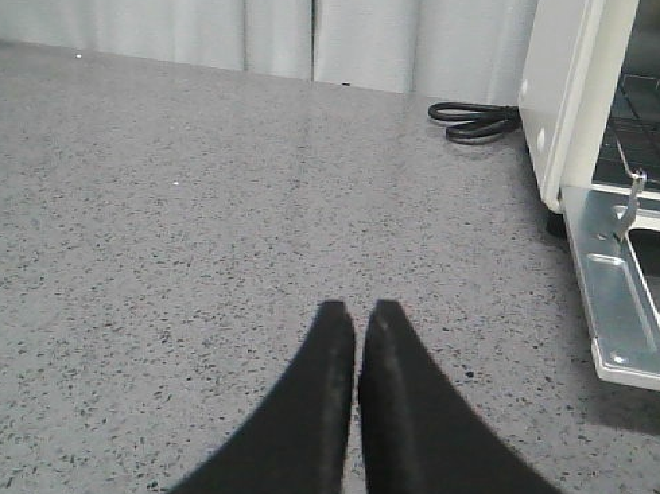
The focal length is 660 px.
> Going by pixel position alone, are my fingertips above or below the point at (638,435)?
In the picture, the fingertips are above the point at (638,435).
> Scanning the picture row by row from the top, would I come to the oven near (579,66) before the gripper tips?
Yes.
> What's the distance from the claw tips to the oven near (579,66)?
Close to 296 mm.
